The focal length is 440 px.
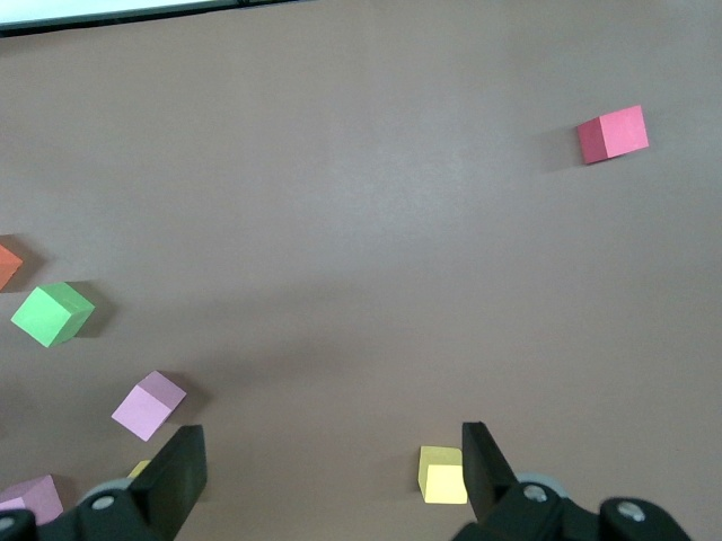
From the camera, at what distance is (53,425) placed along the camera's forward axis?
2.152ft

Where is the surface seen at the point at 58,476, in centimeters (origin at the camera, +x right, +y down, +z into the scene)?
(-46.8, 31.3, 66.2)

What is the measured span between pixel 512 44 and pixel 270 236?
1.502ft

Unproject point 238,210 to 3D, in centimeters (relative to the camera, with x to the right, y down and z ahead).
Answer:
(-18.4, -9.1, 64.3)

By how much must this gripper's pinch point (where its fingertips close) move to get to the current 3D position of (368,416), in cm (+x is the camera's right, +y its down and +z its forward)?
(1.8, 16.5, 51.5)

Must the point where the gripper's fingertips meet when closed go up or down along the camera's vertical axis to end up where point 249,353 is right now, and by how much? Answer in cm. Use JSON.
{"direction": "down", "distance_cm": 6.4}

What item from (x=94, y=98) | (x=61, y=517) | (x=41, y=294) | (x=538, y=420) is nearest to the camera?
(x=61, y=517)

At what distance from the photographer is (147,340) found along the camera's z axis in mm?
654

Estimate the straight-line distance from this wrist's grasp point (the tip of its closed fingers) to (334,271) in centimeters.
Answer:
49.8

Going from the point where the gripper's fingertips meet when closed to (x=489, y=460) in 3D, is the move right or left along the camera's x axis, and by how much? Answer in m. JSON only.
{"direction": "right", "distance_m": 0.046}

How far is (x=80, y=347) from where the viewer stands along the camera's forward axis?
0.650m

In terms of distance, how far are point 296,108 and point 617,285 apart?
0.562 m

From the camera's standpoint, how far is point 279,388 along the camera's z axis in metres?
0.668

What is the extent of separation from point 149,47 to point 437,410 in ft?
2.253

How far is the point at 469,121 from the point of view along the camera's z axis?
0.648 metres

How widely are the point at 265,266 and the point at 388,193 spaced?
21.3 centimetres

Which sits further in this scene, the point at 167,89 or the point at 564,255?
the point at 564,255

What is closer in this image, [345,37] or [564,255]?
[345,37]

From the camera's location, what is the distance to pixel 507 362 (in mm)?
682

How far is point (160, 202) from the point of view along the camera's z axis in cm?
63.7

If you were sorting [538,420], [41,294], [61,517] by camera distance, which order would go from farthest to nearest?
[538,420]
[41,294]
[61,517]

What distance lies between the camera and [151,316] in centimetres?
65.1

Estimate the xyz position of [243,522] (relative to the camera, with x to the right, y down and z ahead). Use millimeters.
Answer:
(-191, 396, 684)

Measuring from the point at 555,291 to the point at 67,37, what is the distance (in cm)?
80.5

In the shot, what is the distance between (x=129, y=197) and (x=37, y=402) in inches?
13.43

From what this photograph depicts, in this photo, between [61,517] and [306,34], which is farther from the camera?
[306,34]

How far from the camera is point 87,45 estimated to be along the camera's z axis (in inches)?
24.14
